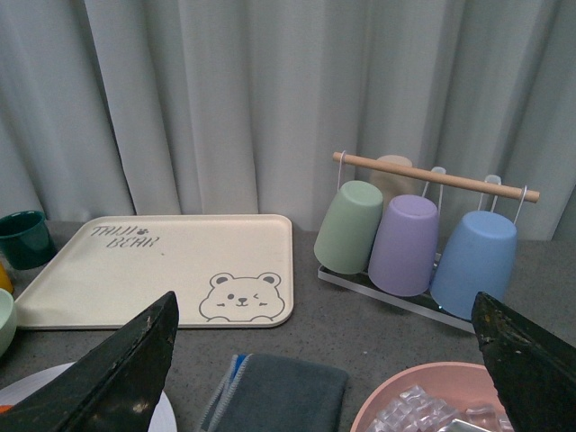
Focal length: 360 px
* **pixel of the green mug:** x=23, y=236
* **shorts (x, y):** Not found.
